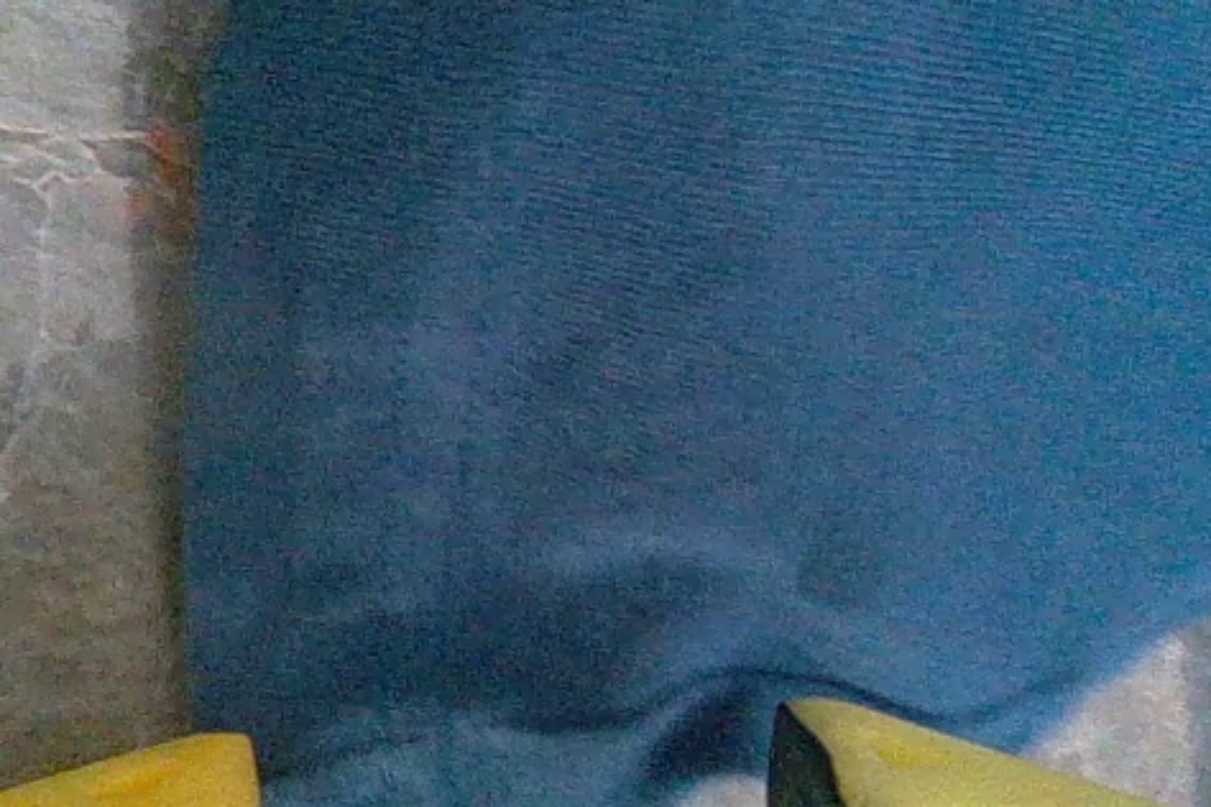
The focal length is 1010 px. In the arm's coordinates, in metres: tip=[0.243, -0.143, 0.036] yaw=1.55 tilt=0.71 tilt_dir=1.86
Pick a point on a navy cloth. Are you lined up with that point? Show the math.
Navy cloth: pixel (762, 279)
Going straight down, the gripper lands at: (407, 681)
Offset right in the picture ≈ 0.037 m
Offset up in the picture ≈ 0.040 m
Picture right, in the arm's axes = (cos(yaw), sin(yaw)) = (cos(1.55), sin(1.55)) = (0.021, 1.000)
Picture up, in the arm's axes = (-sin(yaw), cos(yaw)) = (-1.000, 0.021)
Move = offset right × picture right + offset up × picture up = 0.037 × (0.021, 1.000) + 0.040 × (-1.000, 0.021) = (-0.039, 0.038) m
New position = tip + move = (0.243, -0.143) + (-0.039, 0.038) = (0.204, -0.105) m
Length of the move = √((-0.039)² + 0.038²) = 0.054 m
Lined up (within 0.02 m)? 0.054 ≥ 0.02, so no
